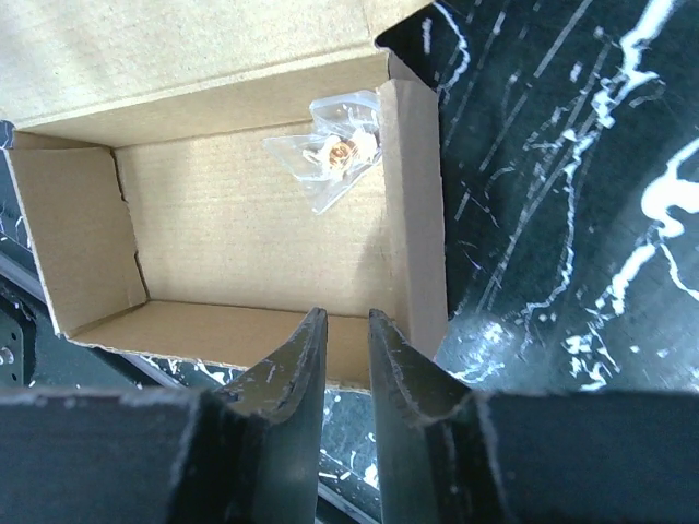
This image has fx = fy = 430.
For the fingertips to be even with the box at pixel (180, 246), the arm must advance 7.5 cm.
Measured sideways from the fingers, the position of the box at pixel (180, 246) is 9.1 cm to the left.
